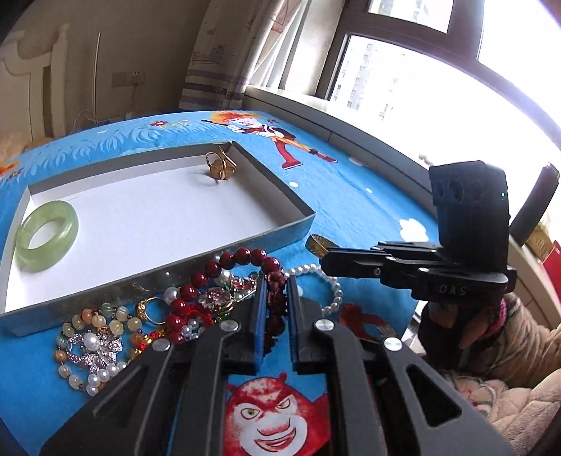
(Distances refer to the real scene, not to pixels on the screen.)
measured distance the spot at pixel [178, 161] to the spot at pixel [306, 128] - 412 mm.
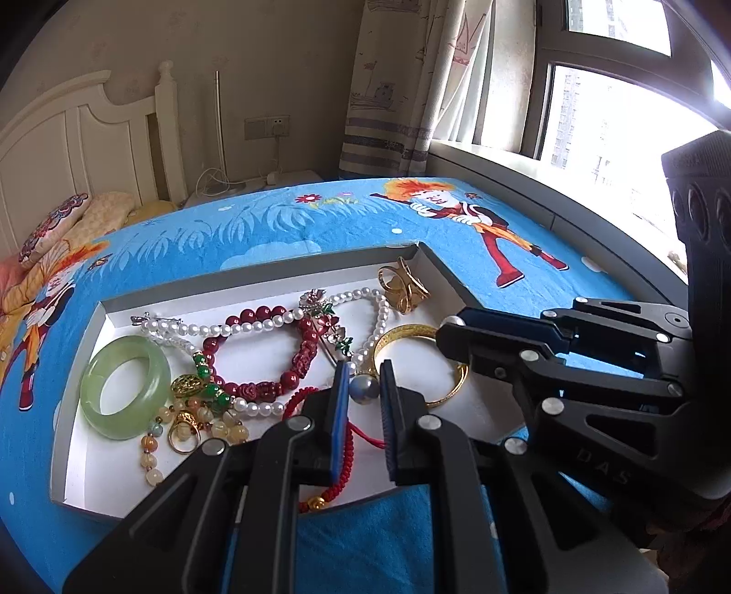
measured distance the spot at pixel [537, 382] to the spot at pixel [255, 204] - 407 mm.
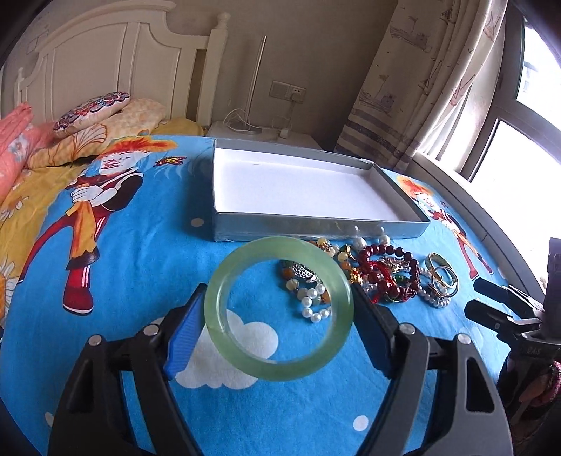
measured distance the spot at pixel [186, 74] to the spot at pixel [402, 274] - 1081 mm.
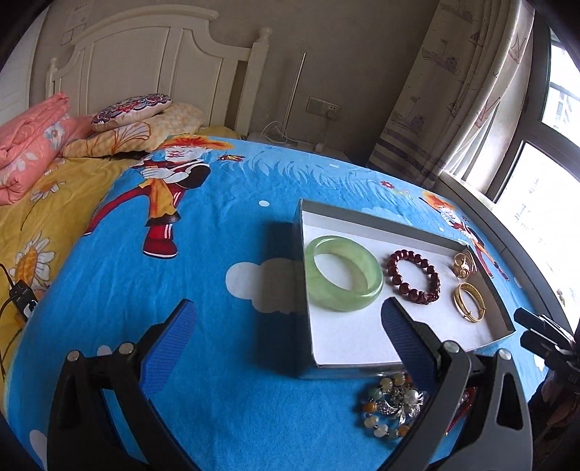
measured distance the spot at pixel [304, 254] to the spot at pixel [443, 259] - 247 mm.
